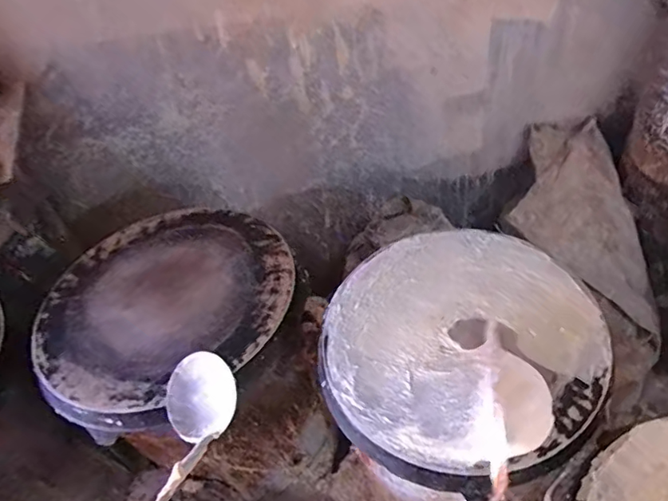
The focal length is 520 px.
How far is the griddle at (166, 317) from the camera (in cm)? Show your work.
Endpoints: (49, 406), (266, 223)
Physical size ≈ 44.6 cm
Size in pixels = √((266 - 49)² + (406 - 223)²) = 284 px
Distance from the camera = focal length × physical size / size in pixels = 520 × 44.6 / 284 = 81.7 cm
